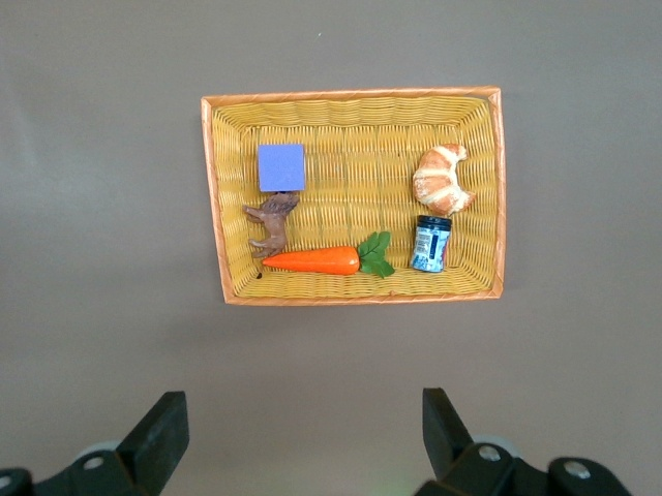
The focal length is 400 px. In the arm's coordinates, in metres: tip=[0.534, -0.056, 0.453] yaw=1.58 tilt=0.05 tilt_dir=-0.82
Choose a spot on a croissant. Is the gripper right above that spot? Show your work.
Croissant: pixel (438, 190)
Spot straight below the gripper: (334, 244)
Gap right in the picture ≈ 0.146 m
Gap up in the picture ≈ 0.080 m
Picture right, in the arm's axes = (cos(yaw), sin(yaw)) = (cos(1.58), sin(1.58)) = (-0.009, 1.000)
Picture up, in the arm's axes = (-sin(yaw), cos(yaw)) = (-1.000, -0.009)
Move = gap right × picture right + gap up × picture up = 0.146 × (-0.009, 1.000) + 0.080 × (-1.000, -0.009) = (-0.081, 0.145) m
Goal = tip + move = (0.534, -0.056) + (-0.081, 0.145) = (0.453, 0.089) m
Distance to move = √((-0.081)² + 0.145²) = 0.166 m
Lined up (within 0.02 m)? 0.166 ≥ 0.02, so no
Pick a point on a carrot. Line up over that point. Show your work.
Carrot: pixel (341, 260)
Spot straight below the gripper: (334, 244)
Gap right in the picture ≈ 0.011 m
Gap up in the picture ≈ -0.021 m
Picture right, in the arm's axes = (cos(yaw), sin(yaw)) = (cos(1.58), sin(1.58)) = (-0.009, 1.000)
Picture up, in the arm's axes = (-sin(yaw), cos(yaw)) = (-1.000, -0.009)
Move = gap right × picture right + gap up × picture up = 0.011 × (-0.009, 1.000) + (-0.021) × (-1.000, -0.009) = (0.021, 0.011) m
Goal = tip + move = (0.534, -0.056) + (0.021, 0.011) = (0.555, -0.045) m
Distance to move = √(0.021² + 0.011²) = 0.024 m
Lined up before moving (within 0.02 m)? 0.024 ≥ 0.02, so no
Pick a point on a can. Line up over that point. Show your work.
Can: pixel (432, 229)
Spot straight below the gripper: (334, 244)
Gap right in the picture ≈ 0.140 m
Gap up in the picture ≈ 0.024 m
Picture right, in the arm's axes = (cos(yaw), sin(yaw)) = (cos(1.58), sin(1.58)) = (-0.009, 1.000)
Picture up, in the arm's axes = (-sin(yaw), cos(yaw)) = (-1.000, -0.009)
Move = gap right × picture right + gap up × picture up = 0.140 × (-0.009, 1.000) + 0.024 × (-1.000, -0.009) = (-0.025, 0.140) m
Goal = tip + move = (0.534, -0.056) + (-0.025, 0.140) = (0.509, 0.084) m
Distance to move = √((-0.025)² + 0.140²) = 0.142 m
Lined up before moving (within 0.02 m)? 0.142 ≥ 0.02, so no
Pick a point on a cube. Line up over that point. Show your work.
Cube: pixel (279, 160)
Spot straight below the gripper: (334, 244)
Gap right in the picture ≈ -0.071 m
Gap up in the picture ≈ 0.122 m
Picture right, in the arm's axes = (cos(yaw), sin(yaw)) = (cos(1.58), sin(1.58)) = (-0.009, 1.000)
Picture up, in the arm's axes = (-sin(yaw), cos(yaw)) = (-1.000, -0.009)
Move = gap right × picture right + gap up × picture up = -0.071 × (-0.009, 1.000) + 0.122 × (-1.000, -0.009) = (-0.121, -0.072) m
Goal = tip + move = (0.534, -0.056) + (-0.121, -0.072) = (0.413, -0.128) m
Distance to move = √((-0.121)² + (-0.072)²) = 0.141 m
Lined up before moving (within 0.02 m)? 0.141 ≥ 0.02, so no
